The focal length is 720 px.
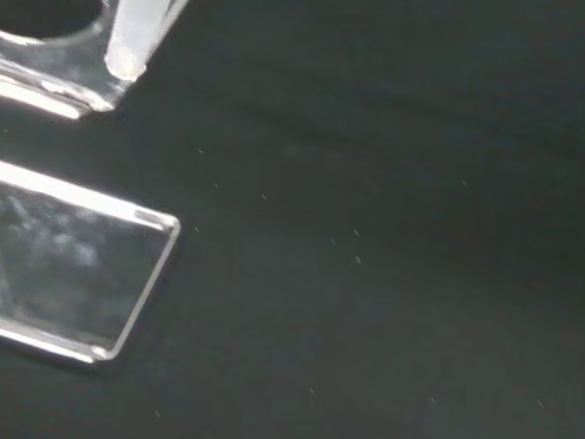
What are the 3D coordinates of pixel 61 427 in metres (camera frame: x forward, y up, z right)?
(0.350, -0.099, -0.109)

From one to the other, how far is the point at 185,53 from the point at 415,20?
19.1 centimetres

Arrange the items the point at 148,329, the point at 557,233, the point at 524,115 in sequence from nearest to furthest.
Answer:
the point at 148,329 → the point at 557,233 → the point at 524,115

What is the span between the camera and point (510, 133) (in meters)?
0.519

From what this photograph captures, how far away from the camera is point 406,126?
0.507 m

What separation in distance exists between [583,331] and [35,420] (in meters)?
0.307

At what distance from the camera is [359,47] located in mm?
549

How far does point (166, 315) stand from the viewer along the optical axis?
39.3 centimetres

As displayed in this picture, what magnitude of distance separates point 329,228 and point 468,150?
129 millimetres

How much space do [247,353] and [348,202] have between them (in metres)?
0.125

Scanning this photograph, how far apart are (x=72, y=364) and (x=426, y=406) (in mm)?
184

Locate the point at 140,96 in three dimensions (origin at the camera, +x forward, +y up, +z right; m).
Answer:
(0.484, 0.082, -0.100)

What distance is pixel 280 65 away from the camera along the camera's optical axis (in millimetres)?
524

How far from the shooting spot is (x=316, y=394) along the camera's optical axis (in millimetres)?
378

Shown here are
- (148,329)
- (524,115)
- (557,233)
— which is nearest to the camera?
(148,329)

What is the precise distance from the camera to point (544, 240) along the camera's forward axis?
0.464m

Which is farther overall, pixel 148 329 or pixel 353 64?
pixel 353 64

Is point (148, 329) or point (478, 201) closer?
point (148, 329)

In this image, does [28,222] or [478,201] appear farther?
[478,201]

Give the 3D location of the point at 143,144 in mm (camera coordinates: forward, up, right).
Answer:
(460, 47, -94)

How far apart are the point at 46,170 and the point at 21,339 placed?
0.111m

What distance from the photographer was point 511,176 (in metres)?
0.493

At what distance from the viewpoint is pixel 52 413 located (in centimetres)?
35.3
